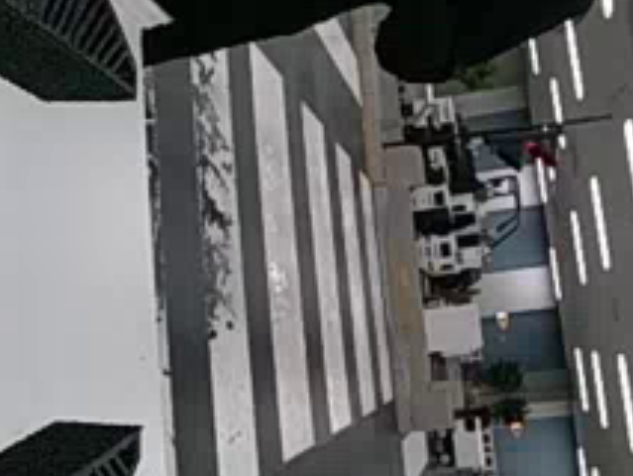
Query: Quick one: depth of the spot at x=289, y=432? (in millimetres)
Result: 3343 millimetres
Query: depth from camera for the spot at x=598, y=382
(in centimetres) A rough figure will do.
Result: 1017 centimetres
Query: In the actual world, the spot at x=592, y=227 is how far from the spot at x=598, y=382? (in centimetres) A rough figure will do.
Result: 276 centimetres
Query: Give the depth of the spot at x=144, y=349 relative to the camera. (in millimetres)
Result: 693 millimetres
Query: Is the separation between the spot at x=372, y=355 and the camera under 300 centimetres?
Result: No
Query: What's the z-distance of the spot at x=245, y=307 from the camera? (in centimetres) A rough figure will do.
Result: 302 centimetres
